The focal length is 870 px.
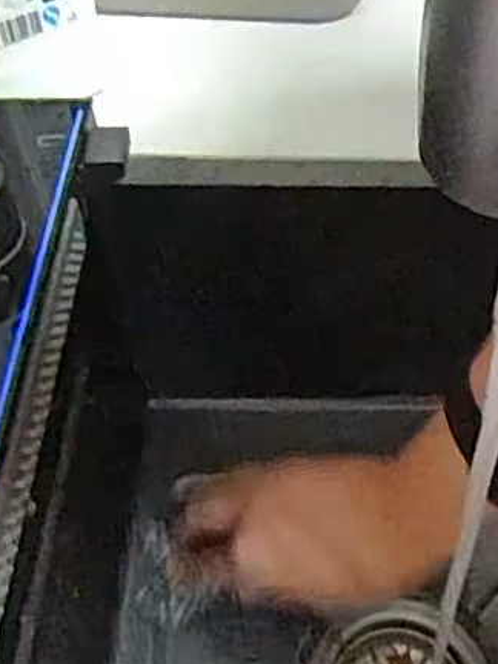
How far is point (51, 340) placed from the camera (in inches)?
15.57

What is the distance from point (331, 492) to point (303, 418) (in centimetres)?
14.7

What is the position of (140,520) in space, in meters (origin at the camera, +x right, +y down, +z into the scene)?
(-0.065, 0.114, 0.552)

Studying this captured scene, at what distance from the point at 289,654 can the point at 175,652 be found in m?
0.068

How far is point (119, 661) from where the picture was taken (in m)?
0.516

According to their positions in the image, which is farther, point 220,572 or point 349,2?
point 349,2

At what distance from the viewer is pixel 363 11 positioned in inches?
23.18

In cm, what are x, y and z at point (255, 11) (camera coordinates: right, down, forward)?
(0.4, -21.8, 58.0)

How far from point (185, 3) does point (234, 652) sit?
413mm

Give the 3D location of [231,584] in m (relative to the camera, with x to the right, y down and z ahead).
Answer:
(-0.009, 0.138, 0.497)

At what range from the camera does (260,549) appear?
18.08 inches

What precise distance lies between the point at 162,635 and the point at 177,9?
0.397 meters

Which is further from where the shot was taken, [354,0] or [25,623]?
[354,0]

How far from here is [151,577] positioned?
53.9 centimetres

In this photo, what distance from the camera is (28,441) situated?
36.3 centimetres

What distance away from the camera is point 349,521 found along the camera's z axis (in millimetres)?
457

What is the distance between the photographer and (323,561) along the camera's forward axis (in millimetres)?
456

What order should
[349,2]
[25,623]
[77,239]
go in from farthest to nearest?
[349,2] → [77,239] → [25,623]

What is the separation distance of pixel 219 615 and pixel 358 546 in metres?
0.128

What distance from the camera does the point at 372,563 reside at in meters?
0.450

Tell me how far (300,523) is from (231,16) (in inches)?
13.44

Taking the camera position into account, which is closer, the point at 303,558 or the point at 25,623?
the point at 25,623

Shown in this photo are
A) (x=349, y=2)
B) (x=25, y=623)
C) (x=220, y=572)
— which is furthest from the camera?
(x=349, y=2)
